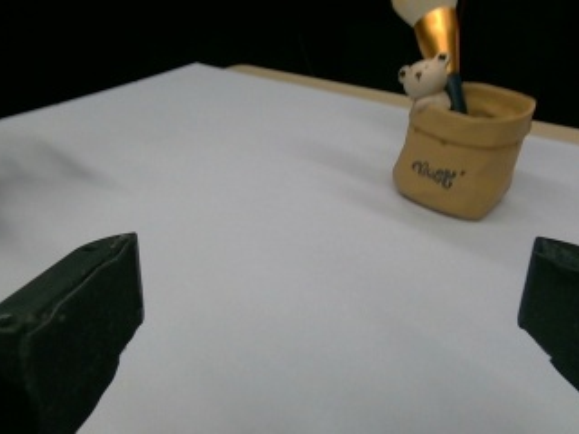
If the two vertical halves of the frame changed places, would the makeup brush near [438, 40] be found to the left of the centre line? Yes.
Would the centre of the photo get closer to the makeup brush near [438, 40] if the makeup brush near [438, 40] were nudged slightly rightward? No.
